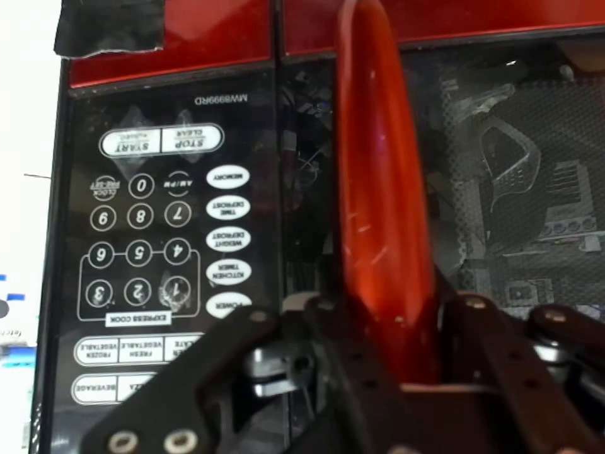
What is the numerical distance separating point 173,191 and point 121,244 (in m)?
0.031

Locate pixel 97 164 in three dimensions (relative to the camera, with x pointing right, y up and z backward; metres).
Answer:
(-0.089, 0.027, -0.200)

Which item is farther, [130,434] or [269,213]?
[269,213]

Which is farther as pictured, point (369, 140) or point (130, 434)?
point (369, 140)

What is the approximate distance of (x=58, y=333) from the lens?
0.188 metres

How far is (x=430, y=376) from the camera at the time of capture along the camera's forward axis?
5.34 inches

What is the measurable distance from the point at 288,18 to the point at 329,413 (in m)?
0.172

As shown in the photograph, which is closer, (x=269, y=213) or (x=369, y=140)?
(x=369, y=140)

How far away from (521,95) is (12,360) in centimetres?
326.9

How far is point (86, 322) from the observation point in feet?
0.618

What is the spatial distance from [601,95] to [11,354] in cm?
329.3

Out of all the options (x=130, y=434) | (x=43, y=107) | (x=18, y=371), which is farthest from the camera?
(x=18, y=371)

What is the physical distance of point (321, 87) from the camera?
0.198m

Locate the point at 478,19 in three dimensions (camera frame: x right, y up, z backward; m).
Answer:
(0.071, 0.084, -0.190)

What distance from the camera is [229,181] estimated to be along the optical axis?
193 millimetres

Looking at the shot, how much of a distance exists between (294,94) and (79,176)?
0.328 feet

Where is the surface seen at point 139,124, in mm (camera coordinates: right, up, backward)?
(-71, 45, -202)

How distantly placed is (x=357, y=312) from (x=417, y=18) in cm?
12.7

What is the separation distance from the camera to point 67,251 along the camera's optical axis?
0.639 feet

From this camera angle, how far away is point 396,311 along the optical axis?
0.456ft

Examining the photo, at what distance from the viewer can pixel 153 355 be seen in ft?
0.601

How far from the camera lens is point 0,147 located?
0.436m

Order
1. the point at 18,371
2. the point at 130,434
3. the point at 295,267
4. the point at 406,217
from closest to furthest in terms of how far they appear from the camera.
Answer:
the point at 130,434
the point at 406,217
the point at 295,267
the point at 18,371
